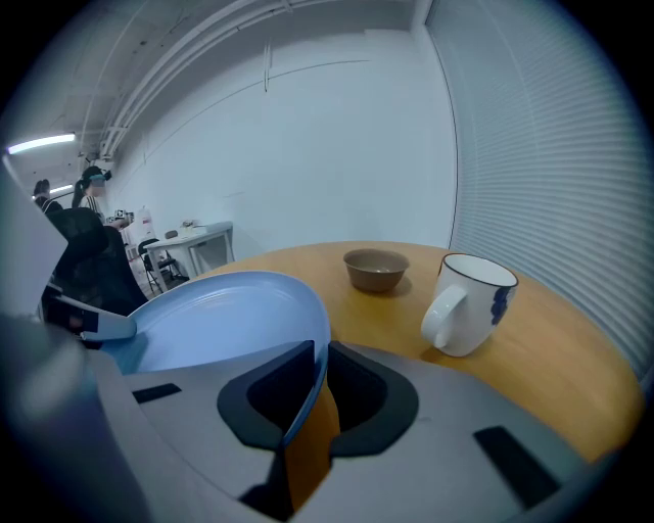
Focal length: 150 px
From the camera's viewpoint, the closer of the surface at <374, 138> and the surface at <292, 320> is the surface at <292, 320>.
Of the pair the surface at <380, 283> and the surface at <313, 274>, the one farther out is the surface at <313, 274>.
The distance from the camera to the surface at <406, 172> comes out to ninety-one centimetres.
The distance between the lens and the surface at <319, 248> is fifty centimetres.
